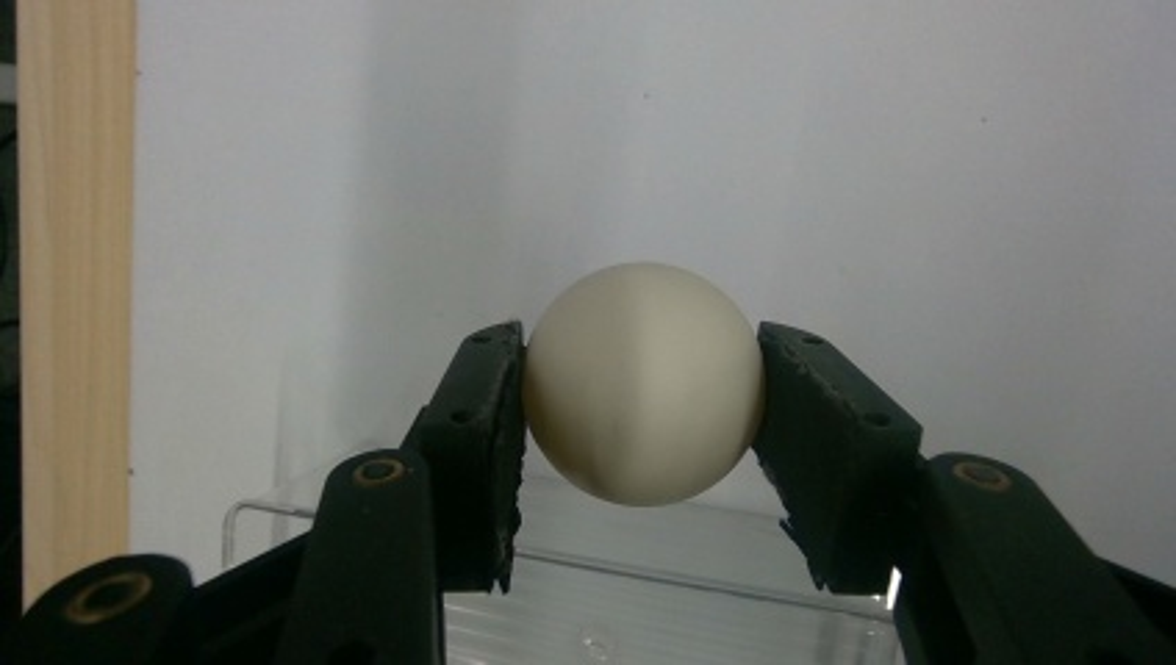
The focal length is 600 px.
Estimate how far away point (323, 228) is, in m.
0.283
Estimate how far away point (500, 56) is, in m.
0.256
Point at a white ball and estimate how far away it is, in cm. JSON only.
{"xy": [642, 375], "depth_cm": 8.0}
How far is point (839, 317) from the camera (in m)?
0.244
